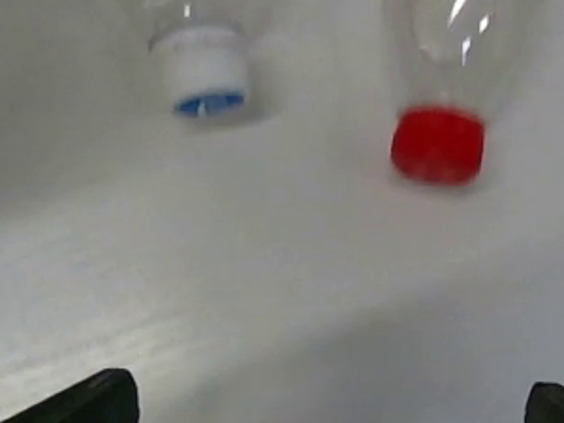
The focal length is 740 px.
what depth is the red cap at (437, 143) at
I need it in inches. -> 9.6
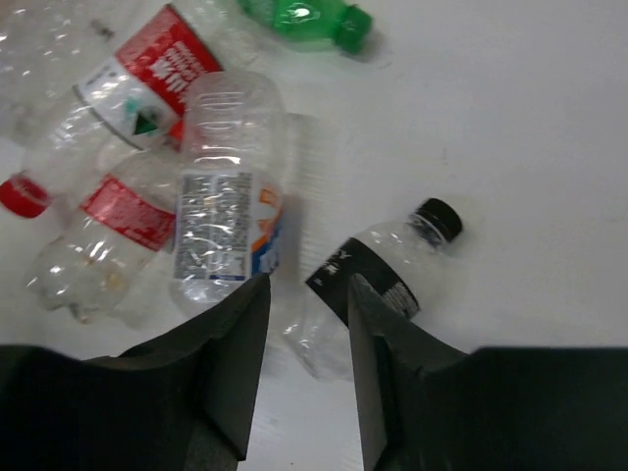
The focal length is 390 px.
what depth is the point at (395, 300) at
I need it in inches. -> 8.8
